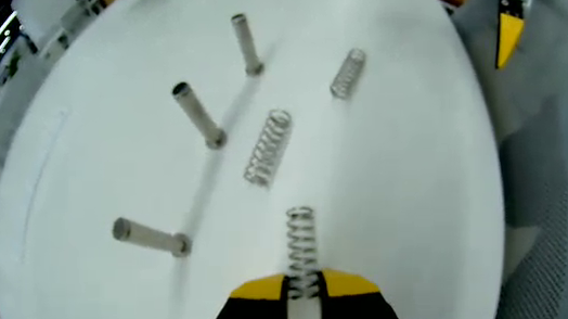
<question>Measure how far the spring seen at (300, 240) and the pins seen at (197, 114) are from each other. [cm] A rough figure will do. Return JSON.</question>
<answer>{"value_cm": 10}</answer>
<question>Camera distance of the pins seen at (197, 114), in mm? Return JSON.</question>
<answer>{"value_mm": 130}</answer>
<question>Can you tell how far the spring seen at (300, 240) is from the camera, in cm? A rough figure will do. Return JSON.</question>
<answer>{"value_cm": 13}</answer>
